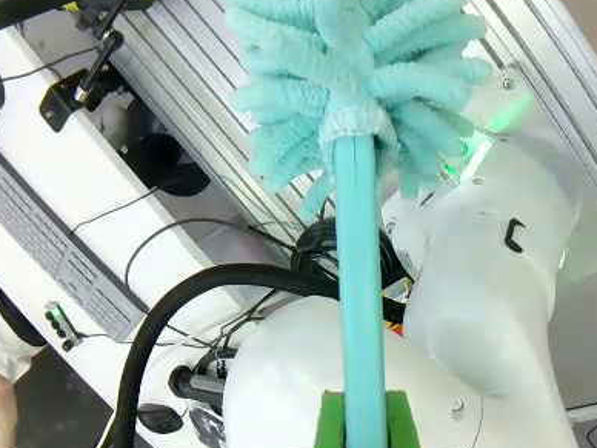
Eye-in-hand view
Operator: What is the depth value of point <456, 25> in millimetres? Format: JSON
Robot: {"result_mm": 132}
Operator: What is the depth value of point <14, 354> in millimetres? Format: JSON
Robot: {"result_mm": 1122}
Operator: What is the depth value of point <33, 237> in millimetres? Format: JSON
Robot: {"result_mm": 831}
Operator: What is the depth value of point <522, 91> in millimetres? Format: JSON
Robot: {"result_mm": 500}
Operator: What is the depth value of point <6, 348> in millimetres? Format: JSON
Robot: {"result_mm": 1107}
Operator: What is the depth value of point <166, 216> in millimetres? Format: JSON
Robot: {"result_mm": 677}
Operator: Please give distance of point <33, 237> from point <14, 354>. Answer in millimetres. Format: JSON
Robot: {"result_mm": 446}
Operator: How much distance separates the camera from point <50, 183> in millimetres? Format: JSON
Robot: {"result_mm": 750}
